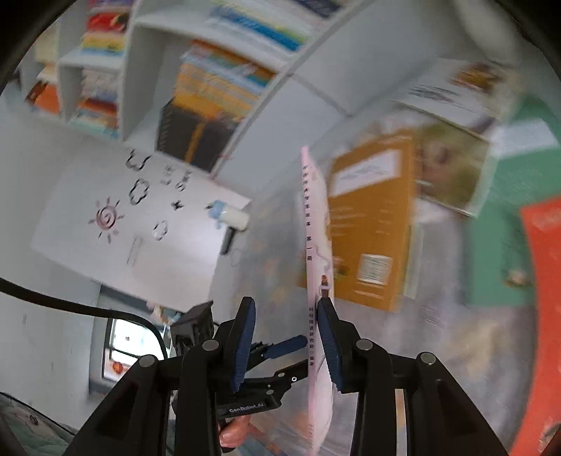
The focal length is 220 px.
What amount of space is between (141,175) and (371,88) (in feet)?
6.209

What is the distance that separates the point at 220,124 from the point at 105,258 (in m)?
1.509

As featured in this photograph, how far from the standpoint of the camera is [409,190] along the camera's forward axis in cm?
20.3

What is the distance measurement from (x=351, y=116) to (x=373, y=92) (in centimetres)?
8.3

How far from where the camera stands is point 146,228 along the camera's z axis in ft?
4.986

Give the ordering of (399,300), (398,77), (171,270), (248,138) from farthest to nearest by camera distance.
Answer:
(171,270) > (248,138) > (398,77) > (399,300)

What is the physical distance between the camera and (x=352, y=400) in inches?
7.24

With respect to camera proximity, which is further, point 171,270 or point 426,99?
point 171,270

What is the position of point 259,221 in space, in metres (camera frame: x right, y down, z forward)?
(-0.070, -0.080, 0.648)

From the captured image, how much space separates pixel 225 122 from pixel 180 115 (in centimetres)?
13.5

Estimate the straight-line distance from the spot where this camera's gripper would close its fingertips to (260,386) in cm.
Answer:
11.5

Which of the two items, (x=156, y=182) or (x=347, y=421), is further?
(x=156, y=182)

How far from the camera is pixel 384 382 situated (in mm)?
56

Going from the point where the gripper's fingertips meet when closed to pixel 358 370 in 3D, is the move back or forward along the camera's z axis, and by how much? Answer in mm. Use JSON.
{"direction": "back", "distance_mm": 60}

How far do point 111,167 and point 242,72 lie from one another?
68.25 inches

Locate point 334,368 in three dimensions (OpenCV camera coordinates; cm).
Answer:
(2.0, 4.7, 7.5)

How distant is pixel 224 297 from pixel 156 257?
119.9 cm

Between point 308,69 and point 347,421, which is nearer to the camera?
point 347,421

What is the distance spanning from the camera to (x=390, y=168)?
233 millimetres

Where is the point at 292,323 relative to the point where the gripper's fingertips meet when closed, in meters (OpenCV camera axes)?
(0.014, 0.083, 0.202)

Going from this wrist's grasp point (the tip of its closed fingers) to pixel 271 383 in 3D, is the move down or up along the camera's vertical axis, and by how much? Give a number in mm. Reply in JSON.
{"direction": "down", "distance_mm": 98}

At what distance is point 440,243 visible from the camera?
177 mm

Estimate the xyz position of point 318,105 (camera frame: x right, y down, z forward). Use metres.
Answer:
(0.076, -0.305, 0.391)

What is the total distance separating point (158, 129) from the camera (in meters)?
0.518

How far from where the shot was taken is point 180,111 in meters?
0.471

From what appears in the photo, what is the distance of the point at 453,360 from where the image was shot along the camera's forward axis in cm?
12.4

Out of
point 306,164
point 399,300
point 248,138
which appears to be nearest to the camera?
point 306,164
